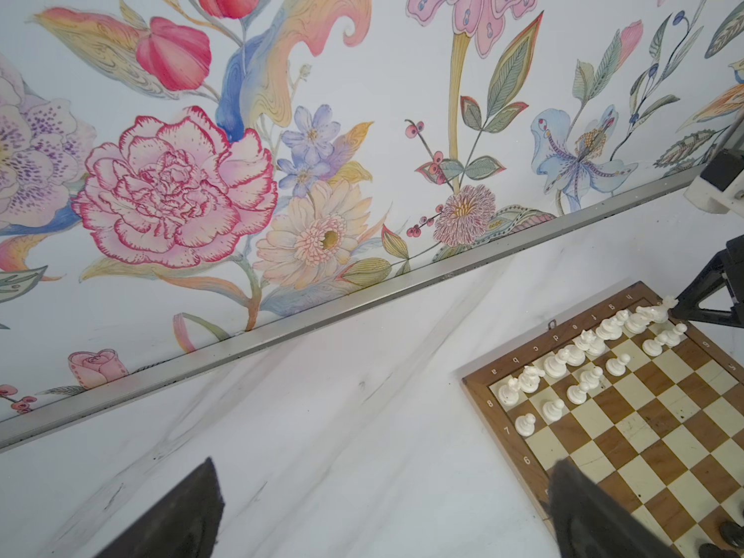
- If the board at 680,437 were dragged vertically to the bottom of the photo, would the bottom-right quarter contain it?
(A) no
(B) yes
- (B) yes
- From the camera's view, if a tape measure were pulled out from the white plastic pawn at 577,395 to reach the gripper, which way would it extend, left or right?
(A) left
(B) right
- (A) left
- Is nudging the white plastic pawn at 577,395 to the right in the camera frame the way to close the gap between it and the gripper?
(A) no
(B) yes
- (A) no
